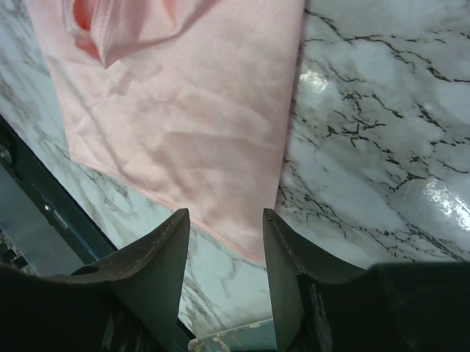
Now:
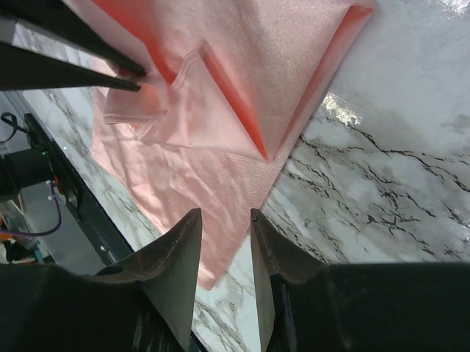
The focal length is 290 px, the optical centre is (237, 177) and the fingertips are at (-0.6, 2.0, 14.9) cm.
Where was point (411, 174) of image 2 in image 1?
[378, 65]
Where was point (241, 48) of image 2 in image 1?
out of view
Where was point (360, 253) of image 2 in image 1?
[319, 173]
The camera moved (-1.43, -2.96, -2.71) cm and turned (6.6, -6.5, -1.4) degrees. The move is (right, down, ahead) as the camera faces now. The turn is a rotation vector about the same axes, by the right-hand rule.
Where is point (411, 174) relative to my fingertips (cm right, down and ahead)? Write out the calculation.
Same point in image 1: (378, 65)
Lens distortion: small
Corrected for the turn = (378, 65) rotated by (-6.6, 6.5, 1.4) degrees = (417, 100)
Disparity in y = 100 - 174 = -74 px
Pixels from centre = 100 - 177 = -77 px
Depth = (focal length * move down - pixels from centre * move ahead) / disparity = (290 * (-2.96) - (-77) * (-2.71)) / (-74) = (-858.4 - 208.67) / (-74) = -1067.07 / (-74) = 14.4 cm
Right of the camera ≈ 8.8 cm
Down from the camera ≈ -0.2 cm
From the fingertips = (right, down, depth) - fingertips = (8.8, -0.2, 14.4) - (-0.6, 2.0, 14.9) = (9.4, -2.2, -0.5) cm
Between the fingers? no
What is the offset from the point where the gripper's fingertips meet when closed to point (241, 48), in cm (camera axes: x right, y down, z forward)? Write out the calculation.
Same point in image 1: out of view, so can't triangulate
Depth ≈ 18.2 cm
Right of the camera = (x - centre x) * depth / focal length = (241 - 237) * 18.2 / 290 = 0.3 cm
Down from the camera = (y - centre y) * depth / focal length = (48 - 177) * 18.2 / 290 = -8.1 cm
From the fingertips = (right, down, depth) - fingertips = (0.3, -8.1, 18.2) - (-0.6, 2.0, 14.9) = (0.9, -10.1, 3.3) cm
Between the fingers? no
